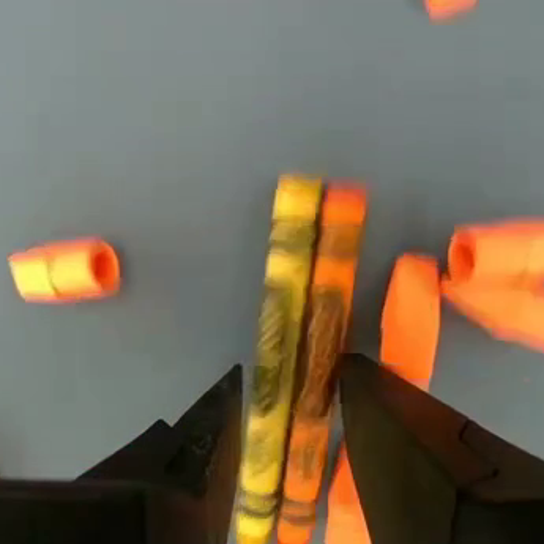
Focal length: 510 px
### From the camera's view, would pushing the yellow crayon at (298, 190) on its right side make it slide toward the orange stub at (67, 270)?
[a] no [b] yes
[b]

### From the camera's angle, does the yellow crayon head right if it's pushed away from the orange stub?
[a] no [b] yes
[b]

